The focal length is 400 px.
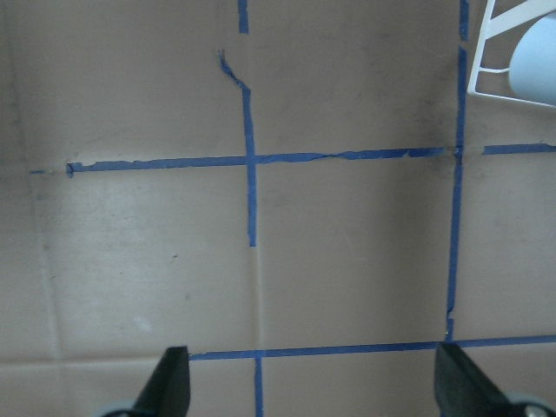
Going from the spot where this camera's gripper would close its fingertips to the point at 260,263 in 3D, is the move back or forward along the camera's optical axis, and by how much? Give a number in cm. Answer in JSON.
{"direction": "forward", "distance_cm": 31.7}

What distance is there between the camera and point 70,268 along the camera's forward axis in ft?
1.549

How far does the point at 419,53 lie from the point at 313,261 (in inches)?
10.29

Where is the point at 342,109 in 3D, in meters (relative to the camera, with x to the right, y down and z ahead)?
(0.066, -0.108, 0.447)

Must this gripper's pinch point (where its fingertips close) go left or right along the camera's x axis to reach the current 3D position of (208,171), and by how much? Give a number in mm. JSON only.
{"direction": "left", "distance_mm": 96}

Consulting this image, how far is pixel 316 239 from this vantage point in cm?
47.3

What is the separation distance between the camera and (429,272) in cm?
48.4

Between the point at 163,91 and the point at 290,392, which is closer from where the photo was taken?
the point at 163,91

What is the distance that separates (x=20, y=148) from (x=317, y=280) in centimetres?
37.0

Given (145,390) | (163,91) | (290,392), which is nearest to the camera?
(145,390)

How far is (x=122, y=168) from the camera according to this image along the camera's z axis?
45.3cm

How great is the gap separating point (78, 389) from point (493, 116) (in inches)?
23.46

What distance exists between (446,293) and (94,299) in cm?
42.5

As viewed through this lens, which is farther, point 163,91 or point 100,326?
point 100,326

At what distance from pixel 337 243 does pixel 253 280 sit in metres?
0.109

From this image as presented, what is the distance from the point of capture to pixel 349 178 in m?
0.461

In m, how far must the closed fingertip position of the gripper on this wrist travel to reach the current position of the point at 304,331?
0.348

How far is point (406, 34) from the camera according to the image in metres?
0.435

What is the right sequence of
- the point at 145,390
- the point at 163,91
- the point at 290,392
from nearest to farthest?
1. the point at 145,390
2. the point at 163,91
3. the point at 290,392

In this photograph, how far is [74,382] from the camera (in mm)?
499

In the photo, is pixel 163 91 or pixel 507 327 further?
pixel 507 327

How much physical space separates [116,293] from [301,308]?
221 mm

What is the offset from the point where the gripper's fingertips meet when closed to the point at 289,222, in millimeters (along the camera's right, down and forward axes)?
(-3, -40, 309)

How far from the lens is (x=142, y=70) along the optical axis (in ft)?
1.426

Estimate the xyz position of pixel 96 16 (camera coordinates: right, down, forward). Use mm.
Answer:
(-197, -200, 423)

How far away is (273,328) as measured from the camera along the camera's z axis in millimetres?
492

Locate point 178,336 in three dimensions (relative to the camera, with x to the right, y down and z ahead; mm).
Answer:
(-128, 160, 491)
